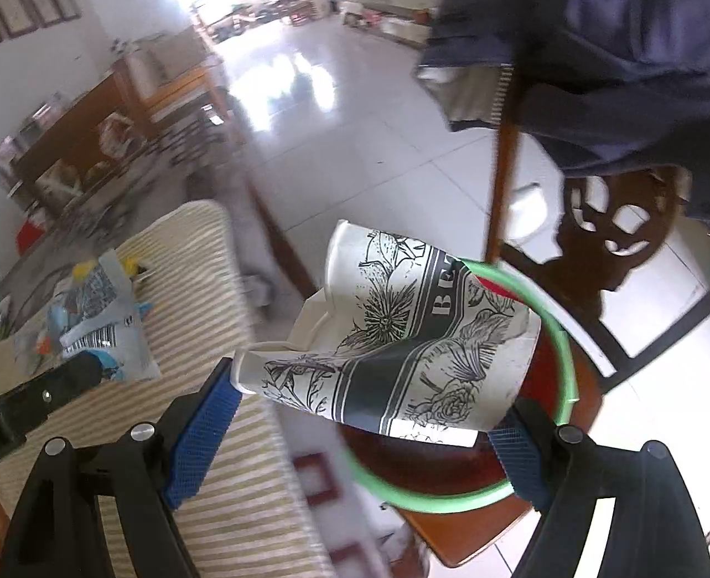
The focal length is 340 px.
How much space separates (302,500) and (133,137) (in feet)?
2.64

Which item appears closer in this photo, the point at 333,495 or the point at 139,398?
the point at 333,495

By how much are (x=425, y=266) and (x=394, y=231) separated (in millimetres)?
1176

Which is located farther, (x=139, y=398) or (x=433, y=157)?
(x=433, y=157)

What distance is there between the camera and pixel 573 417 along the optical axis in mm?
438

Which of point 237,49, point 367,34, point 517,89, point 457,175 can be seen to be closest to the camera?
point 517,89

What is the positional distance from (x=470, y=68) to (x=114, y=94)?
71.8 cm

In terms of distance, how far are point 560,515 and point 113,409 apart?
370mm

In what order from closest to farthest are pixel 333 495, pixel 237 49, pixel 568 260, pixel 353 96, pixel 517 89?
pixel 333 495 → pixel 517 89 → pixel 568 260 → pixel 353 96 → pixel 237 49

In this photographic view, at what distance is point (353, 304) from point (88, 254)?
0.55 meters

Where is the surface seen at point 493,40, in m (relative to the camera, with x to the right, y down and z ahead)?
(0.160, -0.284, 0.290)

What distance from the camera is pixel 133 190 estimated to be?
495mm

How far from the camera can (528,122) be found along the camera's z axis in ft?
1.13

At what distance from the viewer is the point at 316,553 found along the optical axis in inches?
6.55

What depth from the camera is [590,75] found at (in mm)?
217

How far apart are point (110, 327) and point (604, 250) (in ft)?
1.67

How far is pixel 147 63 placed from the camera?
2101 mm

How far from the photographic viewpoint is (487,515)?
1.236 feet

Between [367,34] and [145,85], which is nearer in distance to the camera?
[145,85]

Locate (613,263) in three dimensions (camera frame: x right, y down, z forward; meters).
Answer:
(0.344, -0.030, 0.355)

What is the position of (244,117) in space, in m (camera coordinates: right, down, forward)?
(-0.819, -1.251, 2.186)

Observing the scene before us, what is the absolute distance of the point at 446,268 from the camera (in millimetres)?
106

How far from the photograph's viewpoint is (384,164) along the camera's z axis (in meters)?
1.49
